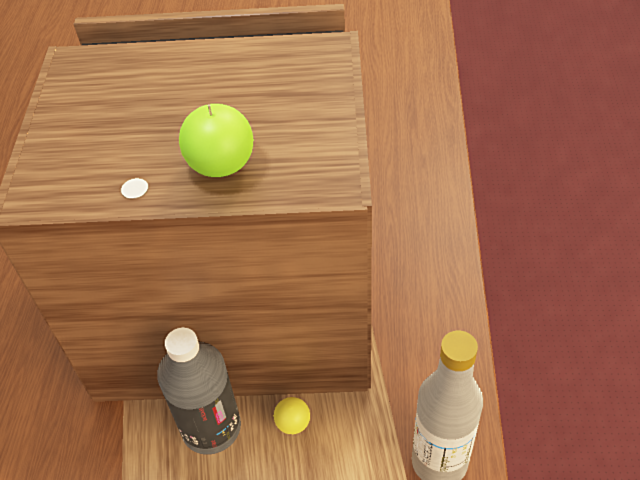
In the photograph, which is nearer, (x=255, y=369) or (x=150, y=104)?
(x=150, y=104)

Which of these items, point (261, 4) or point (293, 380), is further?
point (261, 4)

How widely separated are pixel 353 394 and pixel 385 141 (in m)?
0.421

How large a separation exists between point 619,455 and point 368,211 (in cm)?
115.8

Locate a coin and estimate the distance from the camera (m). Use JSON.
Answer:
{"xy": [134, 188], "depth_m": 0.659}

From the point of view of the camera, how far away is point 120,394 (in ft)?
2.853

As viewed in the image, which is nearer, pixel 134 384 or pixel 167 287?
pixel 167 287

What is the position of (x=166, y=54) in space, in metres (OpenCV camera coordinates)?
(-0.157, -0.190, 0.782)

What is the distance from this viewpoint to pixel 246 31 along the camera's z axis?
855mm

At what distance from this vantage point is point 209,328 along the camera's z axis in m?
0.767

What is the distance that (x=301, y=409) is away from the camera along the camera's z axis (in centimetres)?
82.3

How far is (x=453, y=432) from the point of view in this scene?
698 millimetres

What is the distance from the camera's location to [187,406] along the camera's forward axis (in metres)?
0.747

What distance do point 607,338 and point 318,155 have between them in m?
1.259

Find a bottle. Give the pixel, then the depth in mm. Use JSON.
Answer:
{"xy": [198, 393], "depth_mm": 737}

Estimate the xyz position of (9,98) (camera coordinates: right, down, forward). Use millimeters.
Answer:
(-506, -230, 1243)

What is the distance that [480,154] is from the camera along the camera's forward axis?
210.7 cm

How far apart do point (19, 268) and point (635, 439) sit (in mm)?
1323

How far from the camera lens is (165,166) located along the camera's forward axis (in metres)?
0.678
